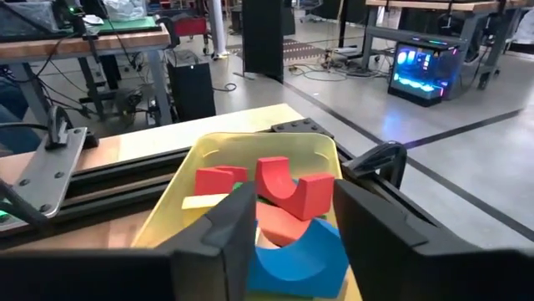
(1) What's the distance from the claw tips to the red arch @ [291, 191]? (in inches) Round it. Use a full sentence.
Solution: Measured at the fingertips, my distance to the red arch @ [291, 191] is 4 in.
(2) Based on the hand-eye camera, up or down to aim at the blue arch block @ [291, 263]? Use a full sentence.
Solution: In this camera frame, the fingers aim at the blue arch block @ [291, 263] once they move down.
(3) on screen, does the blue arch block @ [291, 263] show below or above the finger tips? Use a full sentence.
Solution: The blue arch block @ [291, 263] appears below the finger tips in the image.
